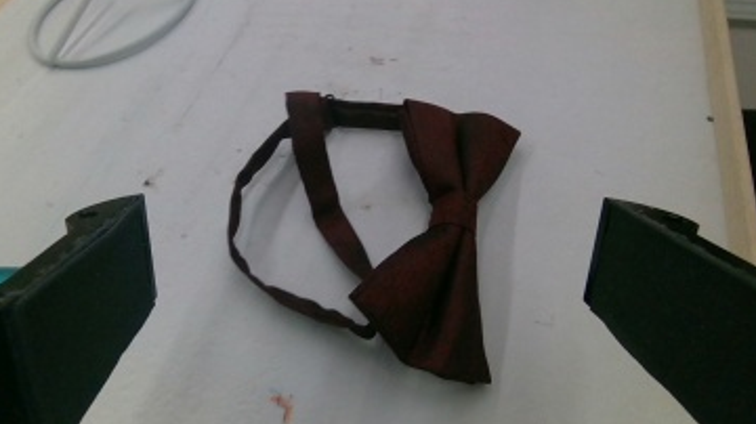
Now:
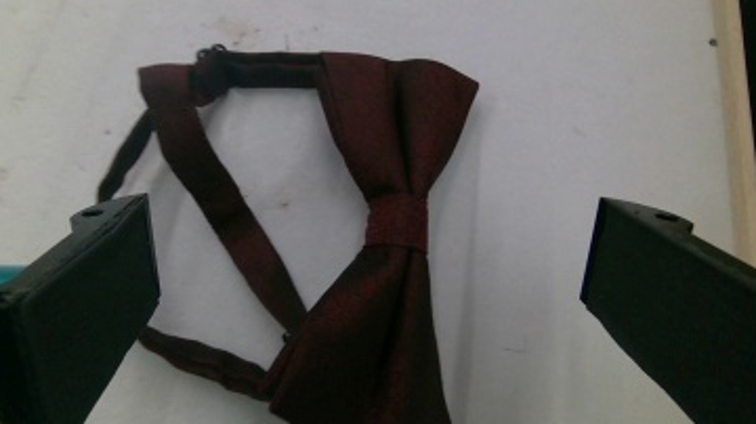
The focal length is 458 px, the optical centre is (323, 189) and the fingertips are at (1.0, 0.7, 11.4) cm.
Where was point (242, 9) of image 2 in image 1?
[346, 78]
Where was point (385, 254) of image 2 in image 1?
[443, 229]
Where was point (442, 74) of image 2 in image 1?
[493, 123]
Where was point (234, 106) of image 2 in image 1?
[335, 139]
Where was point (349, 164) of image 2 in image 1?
[421, 173]
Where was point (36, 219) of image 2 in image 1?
[180, 204]
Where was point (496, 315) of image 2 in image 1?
[529, 297]
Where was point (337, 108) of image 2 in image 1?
[415, 134]
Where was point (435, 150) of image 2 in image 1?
[486, 168]
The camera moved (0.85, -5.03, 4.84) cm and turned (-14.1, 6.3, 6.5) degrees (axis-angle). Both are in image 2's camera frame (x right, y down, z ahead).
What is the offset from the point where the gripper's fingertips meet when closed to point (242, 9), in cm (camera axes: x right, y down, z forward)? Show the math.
Match in image 1: (346, 78)
Lens distortion: small
Without the rotation = (346, 78) rotated by (14.1, -6.3, -6.5) degrees = (274, -51)
Shift in y = -51 - 9 = -60 px
Pixels from centre = -51 - 189 = -240 px
Depth = (focal length · move down - pixels from centre · move ahead) / shift = (458 · (-5.03) - (-240) · 4.84) / (-60) = (-2303.74 - (-1161.6)) / (-60) = -1142.14 / (-60) = 19.0 cm
Right of the camera = (x - centre x) · depth / focal length = (242 - 323) · 19.0 / 458 = -3.4 cm
Down from the camera = (y - centre y) · depth / focal length = (9 - 189) · 19.0 / 458 = -7.5 cm
Offset = (right, down, depth) - fingertips = (-3.4, -7.5, 19.0) - (1.0, 0.7, 11.4) = (-4.4, -8.2, 7.6) cm
Between the fingers? no
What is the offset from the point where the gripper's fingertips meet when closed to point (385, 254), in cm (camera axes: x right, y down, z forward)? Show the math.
Match in image 1: (443, 229)
Lens distortion: small
Without the rotation = (443, 229) rotated by (14.1, -6.3, -6.5) degrees = (389, 105)
Shift in y = 105 - 254 = -149 px
Pixels from centre = 105 - 189 = -84 px
Depth = (focal length · move down - pixels from centre · move ahead) / shift = (458 · (-5.03) - (-84) · 4.84) / (-149) = (-2303.74 - (-406.56)) / (-149) = -1897.18 / (-149) = 12.7 cm
Right of the camera = (x - centre x) · depth / focal length = (385 - 323) · 12.7 / 458 = 1.7 cm
Down from the camera = (y - centre y) · depth / focal length = (254 - 189) · 12.7 / 458 = 1.8 cm
Offset = (right, down, depth) - fingertips = (1.7, 1.8, 12.7) - (1.0, 0.7, 11.4) = (0.7, 1.1, 1.3) cm
Between the fingers? maybe
